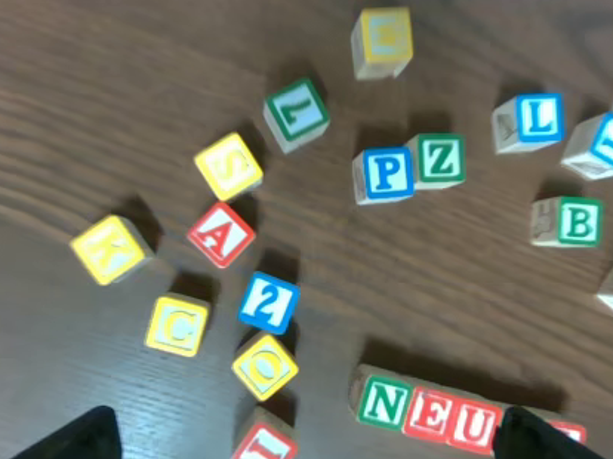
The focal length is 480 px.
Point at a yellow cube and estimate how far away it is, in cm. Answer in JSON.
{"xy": [230, 168], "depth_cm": 28.0}
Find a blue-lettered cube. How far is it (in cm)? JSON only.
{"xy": [384, 184], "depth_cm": 29.0}
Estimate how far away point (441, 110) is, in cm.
32.5
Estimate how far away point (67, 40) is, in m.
0.297
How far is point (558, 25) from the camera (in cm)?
33.3
